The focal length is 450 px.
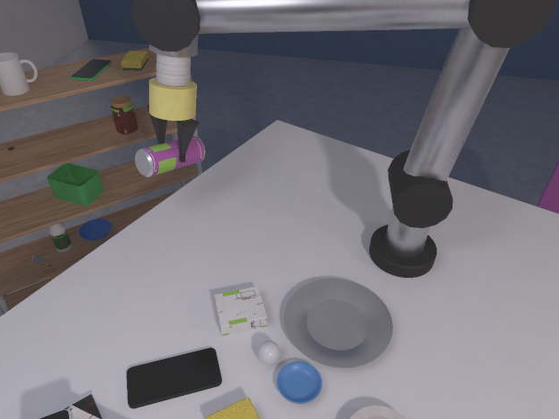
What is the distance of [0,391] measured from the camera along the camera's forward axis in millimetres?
735

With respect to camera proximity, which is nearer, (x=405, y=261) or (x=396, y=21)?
(x=396, y=21)

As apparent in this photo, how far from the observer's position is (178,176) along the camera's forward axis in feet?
5.852

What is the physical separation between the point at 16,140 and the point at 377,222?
126.4cm

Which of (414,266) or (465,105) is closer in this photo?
(465,105)

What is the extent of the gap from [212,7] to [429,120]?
396mm

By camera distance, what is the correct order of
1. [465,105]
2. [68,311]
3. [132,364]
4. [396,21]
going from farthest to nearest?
[68,311]
[132,364]
[465,105]
[396,21]

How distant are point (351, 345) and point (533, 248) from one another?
50.9 cm

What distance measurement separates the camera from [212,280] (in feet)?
3.032

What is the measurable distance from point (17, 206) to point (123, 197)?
37.1cm

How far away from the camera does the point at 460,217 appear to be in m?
1.091

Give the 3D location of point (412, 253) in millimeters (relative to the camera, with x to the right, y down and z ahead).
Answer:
(272, 90, 927)

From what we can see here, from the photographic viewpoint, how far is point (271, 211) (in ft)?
3.599

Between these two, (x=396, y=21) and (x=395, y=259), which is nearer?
(x=396, y=21)

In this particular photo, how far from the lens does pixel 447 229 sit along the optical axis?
105.5 cm

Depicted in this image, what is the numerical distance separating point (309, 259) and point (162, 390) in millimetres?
396

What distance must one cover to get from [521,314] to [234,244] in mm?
594

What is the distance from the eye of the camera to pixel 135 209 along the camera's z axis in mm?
1963

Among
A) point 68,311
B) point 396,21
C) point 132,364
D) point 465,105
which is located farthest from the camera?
point 68,311

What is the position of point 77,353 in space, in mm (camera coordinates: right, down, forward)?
(-353, 252, 791)

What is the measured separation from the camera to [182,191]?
3.790 feet

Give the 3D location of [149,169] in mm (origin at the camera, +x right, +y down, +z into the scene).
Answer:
(-236, -71, 820)

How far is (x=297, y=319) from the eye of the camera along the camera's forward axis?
0.841m
